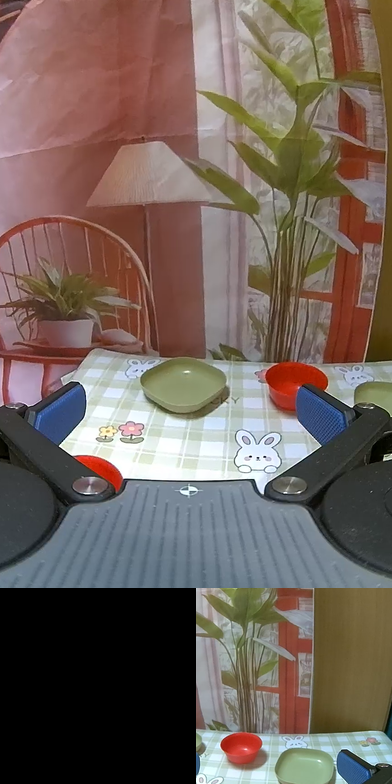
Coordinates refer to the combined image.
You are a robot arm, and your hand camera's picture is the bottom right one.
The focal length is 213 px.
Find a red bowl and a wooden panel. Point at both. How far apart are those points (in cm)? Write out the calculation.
Red bowl: at (241, 747), depth ≈ 62.4 cm
Wooden panel: at (355, 631), depth ≈ 62.5 cm
Offset across the image ≈ 51.4 cm
Depth offset = 62.5 - 62.4 = 0.1 cm
Straight-line distance = √(offset across the image² + depth offset²) = √(51.4² + 0.1²) = 51.4 cm
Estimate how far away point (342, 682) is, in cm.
70.2
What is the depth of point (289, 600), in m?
0.58
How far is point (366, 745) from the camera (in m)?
0.64
